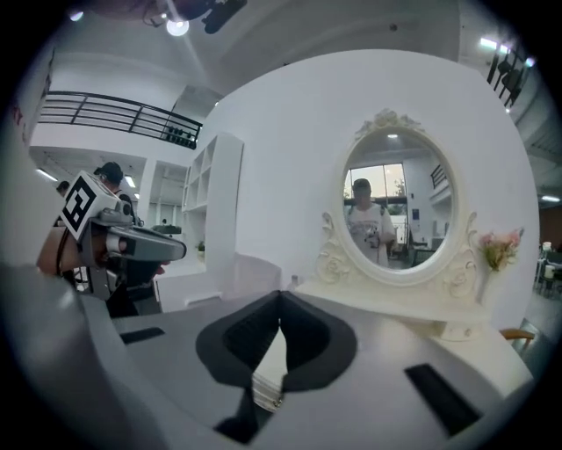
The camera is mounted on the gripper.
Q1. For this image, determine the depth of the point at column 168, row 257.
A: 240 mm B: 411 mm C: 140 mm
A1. C

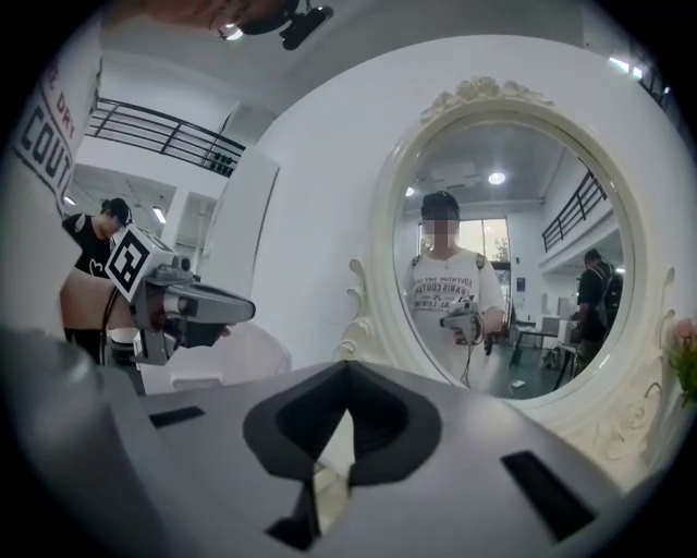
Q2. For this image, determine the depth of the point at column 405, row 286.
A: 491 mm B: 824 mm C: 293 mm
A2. C

